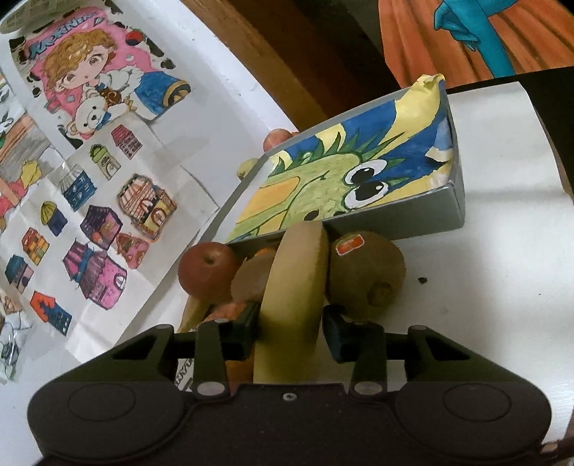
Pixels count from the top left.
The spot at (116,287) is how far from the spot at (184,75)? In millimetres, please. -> 422 millimetres
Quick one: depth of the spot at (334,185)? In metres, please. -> 0.309 metres
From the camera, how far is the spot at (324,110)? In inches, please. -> 19.0 inches
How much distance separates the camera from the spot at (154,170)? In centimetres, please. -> 40.2 centimetres
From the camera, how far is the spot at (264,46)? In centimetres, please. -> 40.0 centimetres
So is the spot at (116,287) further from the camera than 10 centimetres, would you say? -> yes
